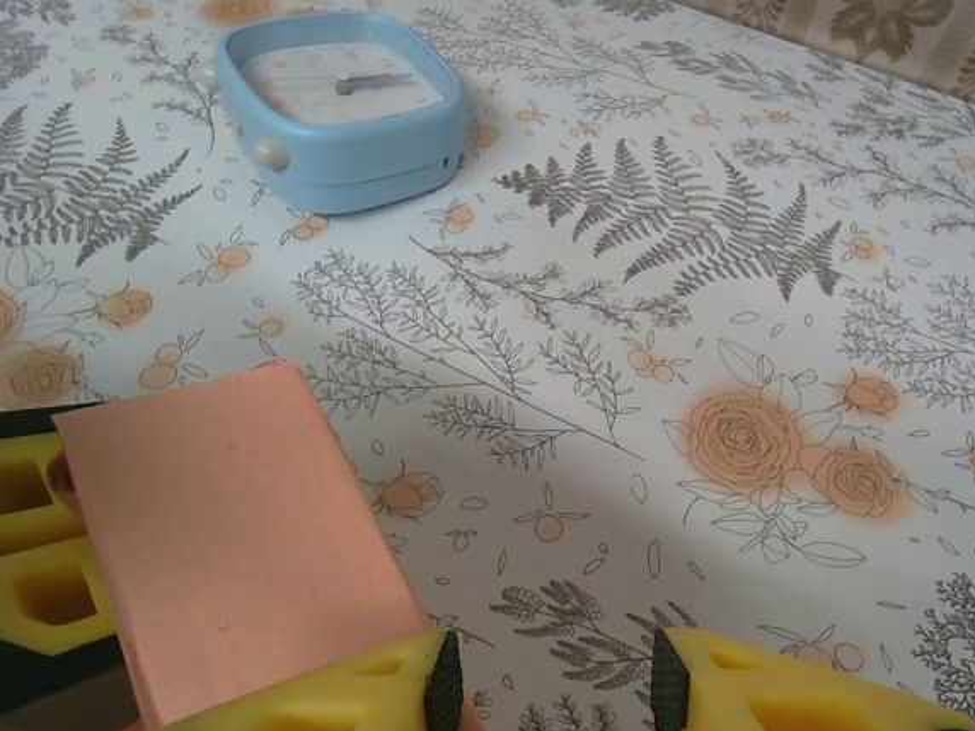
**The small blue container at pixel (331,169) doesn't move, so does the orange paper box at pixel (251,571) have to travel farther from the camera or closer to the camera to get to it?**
farther

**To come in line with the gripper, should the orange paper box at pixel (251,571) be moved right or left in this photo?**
right

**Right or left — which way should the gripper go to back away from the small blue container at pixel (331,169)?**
right

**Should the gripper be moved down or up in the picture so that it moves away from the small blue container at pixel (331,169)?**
down

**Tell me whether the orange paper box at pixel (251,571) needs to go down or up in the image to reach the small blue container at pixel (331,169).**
up

